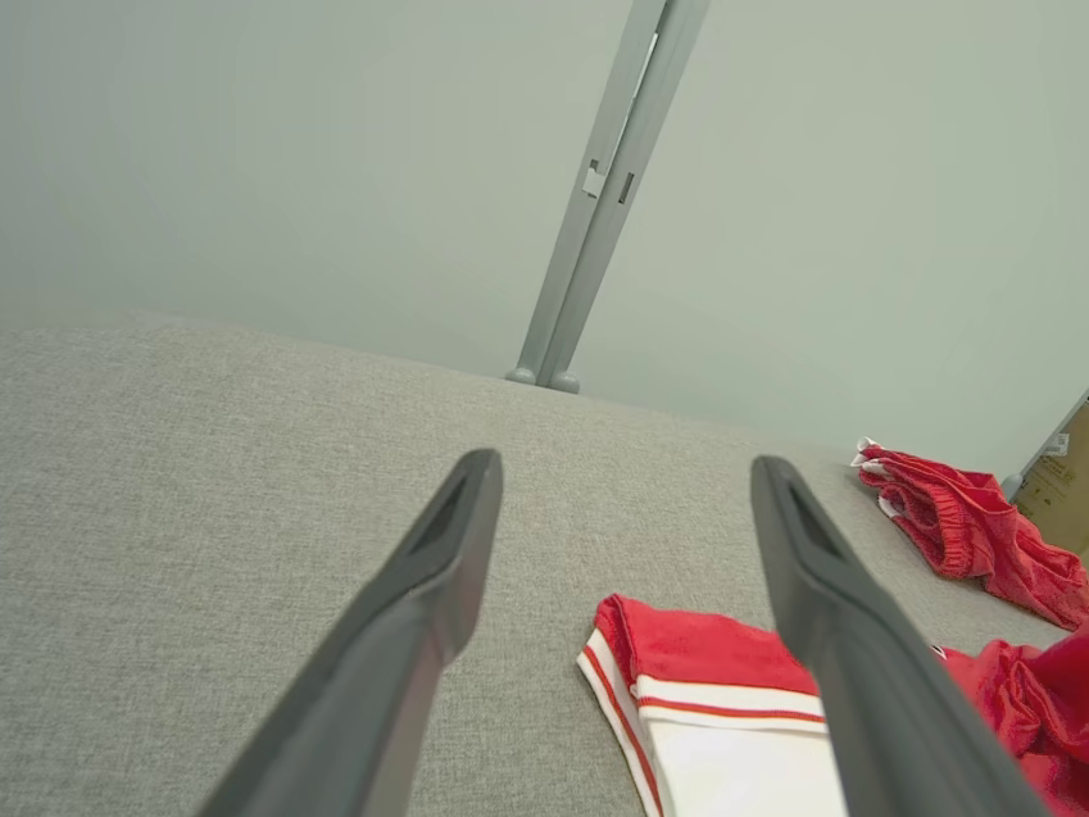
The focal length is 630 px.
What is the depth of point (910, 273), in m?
0.784
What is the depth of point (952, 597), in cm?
38.6
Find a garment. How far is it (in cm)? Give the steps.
Position in the image: (945, 504)
Edge pixels: (935, 571), (1004, 498)
Apparent size = √((1004 − 935)² + (571 − 498)²) = 100 px
Physical size ≈ 6.2 cm
Distance = focal length × physical size ÷ apparent size = 630 × 6.2 ÷ 100 = 39.1 cm
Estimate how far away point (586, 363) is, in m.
0.752
